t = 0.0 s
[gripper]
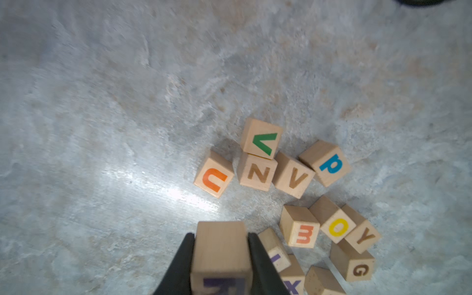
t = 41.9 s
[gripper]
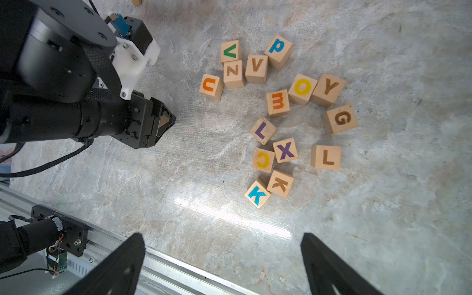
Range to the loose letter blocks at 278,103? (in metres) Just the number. 0.240
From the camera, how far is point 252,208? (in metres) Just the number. 0.280
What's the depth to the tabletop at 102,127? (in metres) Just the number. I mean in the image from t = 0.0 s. 0.173
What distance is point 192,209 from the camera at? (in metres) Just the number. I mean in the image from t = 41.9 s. 0.313
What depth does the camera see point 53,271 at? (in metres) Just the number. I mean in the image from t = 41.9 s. 0.410
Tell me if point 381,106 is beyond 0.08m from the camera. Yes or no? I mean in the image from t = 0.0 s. yes
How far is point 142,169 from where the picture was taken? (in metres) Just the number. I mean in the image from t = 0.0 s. 0.184
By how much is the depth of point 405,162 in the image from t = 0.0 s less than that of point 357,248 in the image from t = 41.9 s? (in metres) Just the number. 0.043
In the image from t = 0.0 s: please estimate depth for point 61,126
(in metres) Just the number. 0.171
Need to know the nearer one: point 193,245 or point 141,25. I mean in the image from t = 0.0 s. point 193,245
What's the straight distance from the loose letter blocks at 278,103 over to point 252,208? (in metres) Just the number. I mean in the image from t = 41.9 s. 0.165
